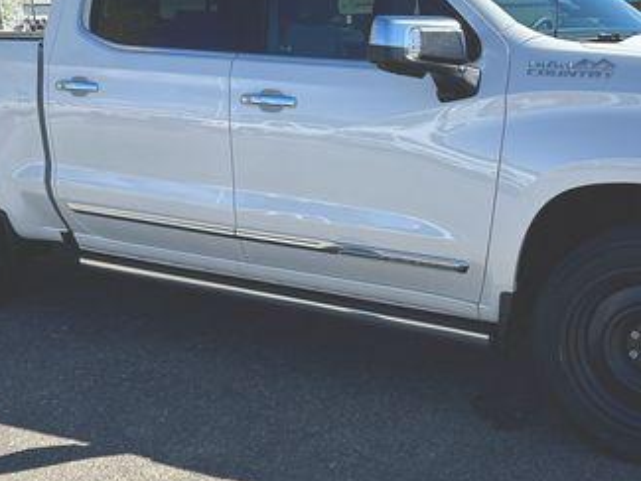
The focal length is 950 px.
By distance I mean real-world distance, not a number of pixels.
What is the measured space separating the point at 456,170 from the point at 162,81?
5.02 ft

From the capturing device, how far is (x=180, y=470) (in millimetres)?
3583

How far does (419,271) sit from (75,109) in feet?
6.46

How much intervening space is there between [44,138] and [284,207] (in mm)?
1506

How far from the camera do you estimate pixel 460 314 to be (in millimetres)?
3771

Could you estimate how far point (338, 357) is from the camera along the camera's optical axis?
4.66 metres

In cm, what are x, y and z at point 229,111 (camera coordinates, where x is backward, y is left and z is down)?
(-417, 38, -55)

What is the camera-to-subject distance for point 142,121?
4468 mm

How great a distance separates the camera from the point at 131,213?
4639mm

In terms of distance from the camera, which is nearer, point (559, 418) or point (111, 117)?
point (559, 418)

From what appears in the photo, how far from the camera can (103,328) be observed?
5253 mm

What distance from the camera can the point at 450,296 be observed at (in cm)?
376

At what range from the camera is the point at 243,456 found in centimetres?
366

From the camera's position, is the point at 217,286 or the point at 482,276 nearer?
the point at 482,276

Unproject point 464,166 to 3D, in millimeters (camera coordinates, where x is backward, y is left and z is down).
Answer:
(-3561, -544, -279)

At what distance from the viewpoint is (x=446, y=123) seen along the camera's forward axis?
3.58 metres

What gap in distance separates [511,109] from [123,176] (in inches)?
78.9

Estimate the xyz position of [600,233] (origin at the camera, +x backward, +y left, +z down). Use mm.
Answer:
(-3518, -1061, -27)

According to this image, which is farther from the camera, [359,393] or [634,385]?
[359,393]

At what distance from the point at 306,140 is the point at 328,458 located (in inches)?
50.5

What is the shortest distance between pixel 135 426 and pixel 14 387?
79 cm
